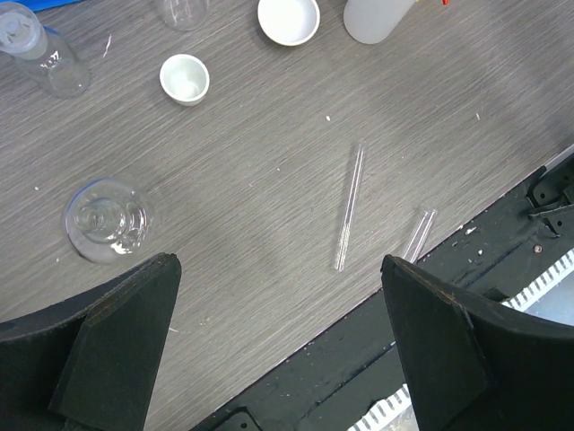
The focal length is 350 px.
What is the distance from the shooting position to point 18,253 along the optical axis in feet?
1.10

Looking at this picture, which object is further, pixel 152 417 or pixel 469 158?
pixel 469 158

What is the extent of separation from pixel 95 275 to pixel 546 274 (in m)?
0.51

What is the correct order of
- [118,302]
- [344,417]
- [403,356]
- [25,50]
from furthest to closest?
1. [344,417]
2. [25,50]
3. [403,356]
4. [118,302]

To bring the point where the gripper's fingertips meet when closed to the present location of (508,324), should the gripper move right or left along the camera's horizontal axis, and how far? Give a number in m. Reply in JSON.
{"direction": "right", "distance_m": 0.049}

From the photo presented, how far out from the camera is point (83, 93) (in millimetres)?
351

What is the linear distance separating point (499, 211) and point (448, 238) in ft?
0.24

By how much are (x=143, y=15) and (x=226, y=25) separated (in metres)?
0.09

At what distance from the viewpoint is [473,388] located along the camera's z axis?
0.255 feet

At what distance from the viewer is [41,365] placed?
0.213 ft

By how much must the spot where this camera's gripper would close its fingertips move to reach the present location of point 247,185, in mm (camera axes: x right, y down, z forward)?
(-39, -52, 224)

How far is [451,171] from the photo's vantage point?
411 millimetres

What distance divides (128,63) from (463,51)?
14.99 inches

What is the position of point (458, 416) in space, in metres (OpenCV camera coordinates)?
(0.042, 0.049, 0.085)

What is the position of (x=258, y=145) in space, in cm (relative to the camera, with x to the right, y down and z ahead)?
(-3.1, -7.7, 37.7)

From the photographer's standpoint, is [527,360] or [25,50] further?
[25,50]

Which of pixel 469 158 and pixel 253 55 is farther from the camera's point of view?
pixel 469 158

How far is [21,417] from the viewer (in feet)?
0.21

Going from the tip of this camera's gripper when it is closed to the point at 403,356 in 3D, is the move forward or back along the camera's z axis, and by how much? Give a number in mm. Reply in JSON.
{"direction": "back", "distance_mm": 25}

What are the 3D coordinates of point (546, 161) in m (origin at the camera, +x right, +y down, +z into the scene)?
(0.321, -0.070, 0.432)

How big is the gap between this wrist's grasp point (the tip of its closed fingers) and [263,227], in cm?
22.7

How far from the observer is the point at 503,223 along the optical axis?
0.42 m

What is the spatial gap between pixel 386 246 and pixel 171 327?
245 mm

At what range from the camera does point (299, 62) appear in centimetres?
38.6

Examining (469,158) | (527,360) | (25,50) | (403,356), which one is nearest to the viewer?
(527,360)

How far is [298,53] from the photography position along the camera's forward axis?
38.6 centimetres

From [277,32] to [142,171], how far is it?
203 millimetres
